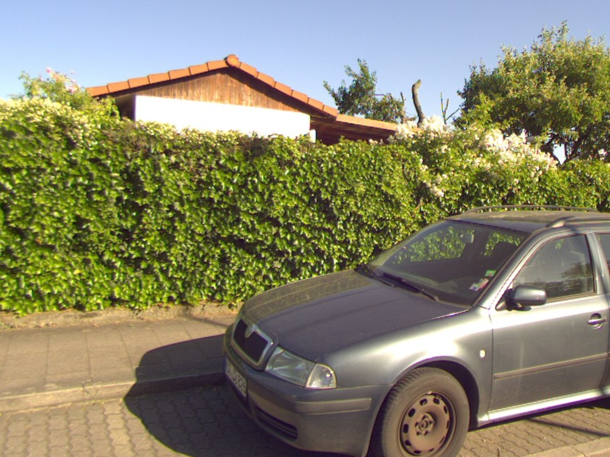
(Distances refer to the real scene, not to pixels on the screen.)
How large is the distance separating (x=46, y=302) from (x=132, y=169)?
151 centimetres

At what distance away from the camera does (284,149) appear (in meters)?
6.55

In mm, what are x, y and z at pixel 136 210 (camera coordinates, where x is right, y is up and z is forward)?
(-1770, 193, 6225)

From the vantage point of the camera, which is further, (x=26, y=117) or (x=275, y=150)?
(x=275, y=150)

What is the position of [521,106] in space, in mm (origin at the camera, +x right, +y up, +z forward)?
(4633, 2517, 11637)

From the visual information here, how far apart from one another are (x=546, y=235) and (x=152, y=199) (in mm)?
3968

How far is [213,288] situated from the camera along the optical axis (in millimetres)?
6568

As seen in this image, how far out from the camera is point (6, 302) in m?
5.76

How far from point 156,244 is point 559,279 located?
406 centimetres

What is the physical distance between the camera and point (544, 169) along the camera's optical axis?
8023 millimetres

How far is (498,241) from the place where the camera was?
4.65m

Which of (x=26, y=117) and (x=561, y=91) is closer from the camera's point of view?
(x=26, y=117)

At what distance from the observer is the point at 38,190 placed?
5.66m

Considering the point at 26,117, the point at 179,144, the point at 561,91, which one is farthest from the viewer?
the point at 561,91

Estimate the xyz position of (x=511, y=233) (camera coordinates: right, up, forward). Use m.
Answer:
(1.41, -0.03, 3.75)

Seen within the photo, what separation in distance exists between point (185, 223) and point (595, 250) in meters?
4.15

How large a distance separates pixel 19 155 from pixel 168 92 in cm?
491

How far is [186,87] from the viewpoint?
10318 millimetres

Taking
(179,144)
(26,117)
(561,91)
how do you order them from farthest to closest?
(561,91) > (179,144) > (26,117)

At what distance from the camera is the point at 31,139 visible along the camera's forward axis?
576 centimetres

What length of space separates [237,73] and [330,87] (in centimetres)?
750

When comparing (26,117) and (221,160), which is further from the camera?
(221,160)

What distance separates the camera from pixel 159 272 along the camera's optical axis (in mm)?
6337
